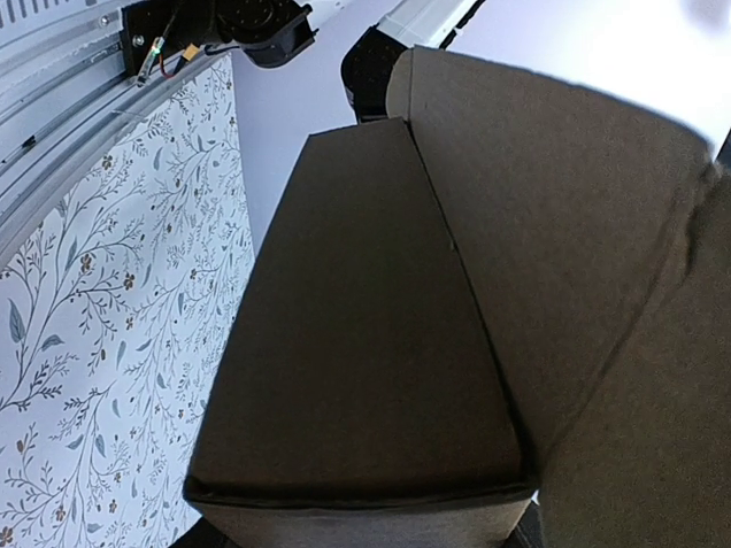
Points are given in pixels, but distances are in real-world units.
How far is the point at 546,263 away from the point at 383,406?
3.4 cm

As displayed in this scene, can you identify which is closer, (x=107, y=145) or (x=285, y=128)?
(x=107, y=145)

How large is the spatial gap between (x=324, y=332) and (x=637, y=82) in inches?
28.24

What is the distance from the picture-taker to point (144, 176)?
360mm

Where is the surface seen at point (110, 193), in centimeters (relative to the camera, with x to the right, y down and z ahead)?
(-23.8, -7.5, 30.8)

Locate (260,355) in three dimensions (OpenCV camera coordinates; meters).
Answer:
(-0.020, 0.015, 0.070)

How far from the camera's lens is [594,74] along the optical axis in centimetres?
51.0

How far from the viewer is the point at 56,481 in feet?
0.78

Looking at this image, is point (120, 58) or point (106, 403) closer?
point (120, 58)

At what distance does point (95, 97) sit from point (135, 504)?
0.45 metres

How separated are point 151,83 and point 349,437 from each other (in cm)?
41.8

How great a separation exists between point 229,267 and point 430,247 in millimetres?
632

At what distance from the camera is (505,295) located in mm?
67

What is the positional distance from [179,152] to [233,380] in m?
0.45

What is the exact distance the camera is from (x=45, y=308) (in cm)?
23.6

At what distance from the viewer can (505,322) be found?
6.6 centimetres

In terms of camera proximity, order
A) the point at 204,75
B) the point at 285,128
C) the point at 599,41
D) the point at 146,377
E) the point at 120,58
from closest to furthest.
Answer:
the point at 120,58, the point at 146,377, the point at 204,75, the point at 599,41, the point at 285,128

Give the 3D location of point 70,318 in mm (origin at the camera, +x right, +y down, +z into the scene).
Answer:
(-253, 39, 269)

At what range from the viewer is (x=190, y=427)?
54.7 centimetres

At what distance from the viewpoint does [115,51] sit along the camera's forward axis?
0.26 m

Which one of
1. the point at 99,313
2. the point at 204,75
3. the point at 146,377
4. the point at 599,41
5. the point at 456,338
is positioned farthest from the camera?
the point at 599,41

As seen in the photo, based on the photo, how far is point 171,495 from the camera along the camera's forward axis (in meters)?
0.47

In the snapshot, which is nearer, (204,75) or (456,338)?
(456,338)
